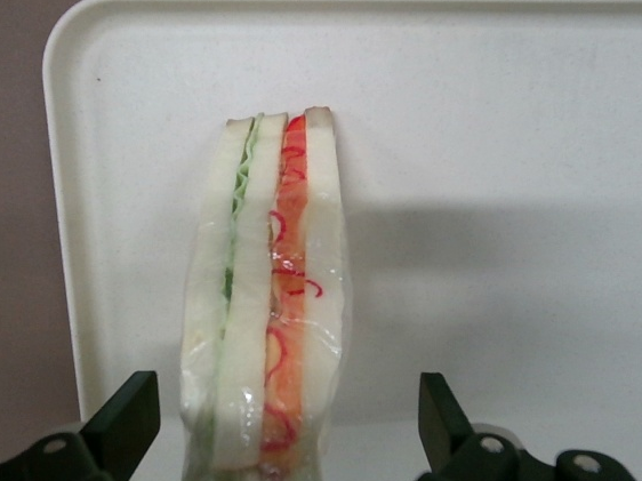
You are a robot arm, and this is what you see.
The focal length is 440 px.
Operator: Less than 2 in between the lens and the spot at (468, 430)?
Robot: No
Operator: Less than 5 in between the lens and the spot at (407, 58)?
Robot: No
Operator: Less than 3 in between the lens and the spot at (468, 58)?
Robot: No
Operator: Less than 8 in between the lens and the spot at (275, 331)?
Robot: Yes
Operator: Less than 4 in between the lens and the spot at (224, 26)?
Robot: No
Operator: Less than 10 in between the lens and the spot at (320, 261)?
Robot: Yes
